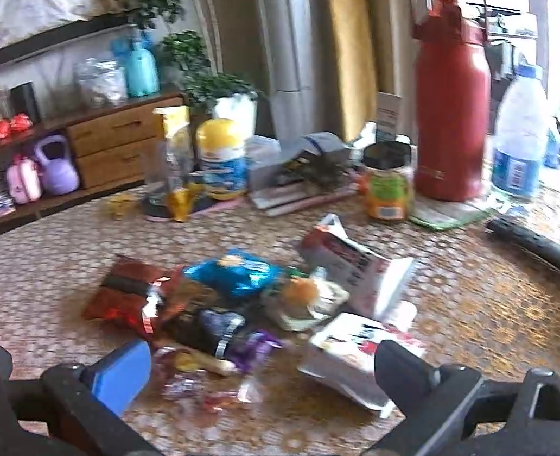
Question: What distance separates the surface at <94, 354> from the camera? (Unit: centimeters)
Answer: The camera is 32.6 centimeters from the surface at <94, 354>.

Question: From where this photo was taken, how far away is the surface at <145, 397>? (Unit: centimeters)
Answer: Its depth is about 28.2 centimeters.

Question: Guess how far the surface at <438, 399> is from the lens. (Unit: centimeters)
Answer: Approximately 7.5 centimeters.

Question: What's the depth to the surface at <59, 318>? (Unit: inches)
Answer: The depth is 14.8 inches.

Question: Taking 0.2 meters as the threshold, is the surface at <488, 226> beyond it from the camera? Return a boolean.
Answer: true

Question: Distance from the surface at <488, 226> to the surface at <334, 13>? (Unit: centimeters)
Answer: I get 127.9 centimeters.

